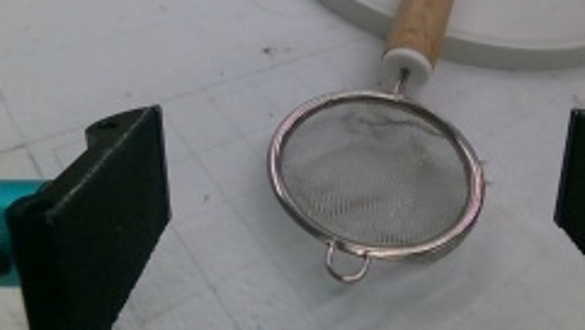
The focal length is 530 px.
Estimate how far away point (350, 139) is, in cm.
20.2
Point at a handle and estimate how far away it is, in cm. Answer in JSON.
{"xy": [426, 8], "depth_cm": 23.0}
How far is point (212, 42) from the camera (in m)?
0.24
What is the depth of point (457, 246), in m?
0.17
